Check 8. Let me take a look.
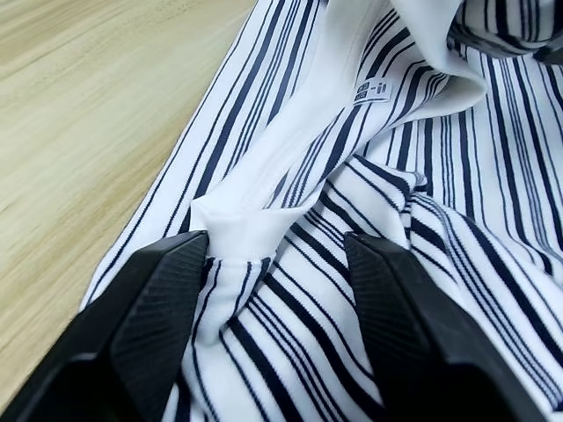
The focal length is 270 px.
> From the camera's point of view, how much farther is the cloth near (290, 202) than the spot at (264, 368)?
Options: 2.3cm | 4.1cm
2.3cm
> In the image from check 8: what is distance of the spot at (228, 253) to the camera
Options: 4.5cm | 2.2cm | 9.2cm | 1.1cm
9.2cm
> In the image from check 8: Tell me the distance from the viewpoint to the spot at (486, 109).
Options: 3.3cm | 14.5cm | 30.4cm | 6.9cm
14.5cm
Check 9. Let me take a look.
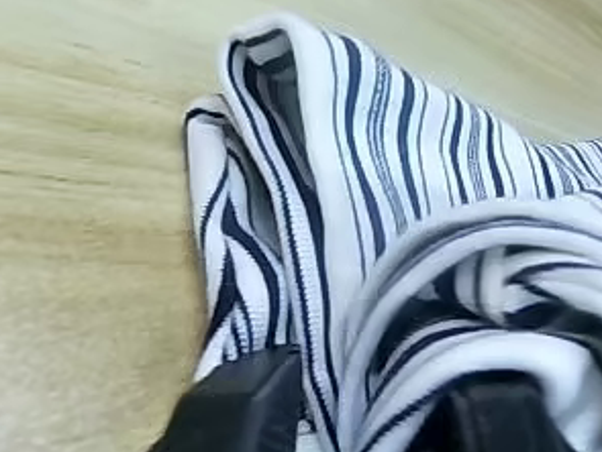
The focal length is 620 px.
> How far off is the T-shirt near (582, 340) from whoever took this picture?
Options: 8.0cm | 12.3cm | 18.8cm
8.0cm
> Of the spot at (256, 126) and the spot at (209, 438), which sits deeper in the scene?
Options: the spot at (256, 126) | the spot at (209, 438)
the spot at (256, 126)
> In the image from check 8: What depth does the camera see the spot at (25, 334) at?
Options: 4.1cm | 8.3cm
8.3cm
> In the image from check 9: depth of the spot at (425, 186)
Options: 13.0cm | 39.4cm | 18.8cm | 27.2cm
13.0cm
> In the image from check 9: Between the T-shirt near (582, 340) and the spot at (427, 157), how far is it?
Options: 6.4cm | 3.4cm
6.4cm
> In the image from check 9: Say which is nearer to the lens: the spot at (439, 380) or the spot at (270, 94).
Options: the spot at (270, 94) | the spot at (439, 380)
the spot at (439, 380)
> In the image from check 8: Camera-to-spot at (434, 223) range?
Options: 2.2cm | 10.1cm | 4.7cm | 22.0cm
10.1cm
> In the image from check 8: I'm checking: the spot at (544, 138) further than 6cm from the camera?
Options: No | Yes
Yes
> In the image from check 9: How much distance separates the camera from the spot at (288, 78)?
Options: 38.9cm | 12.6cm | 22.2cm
12.6cm
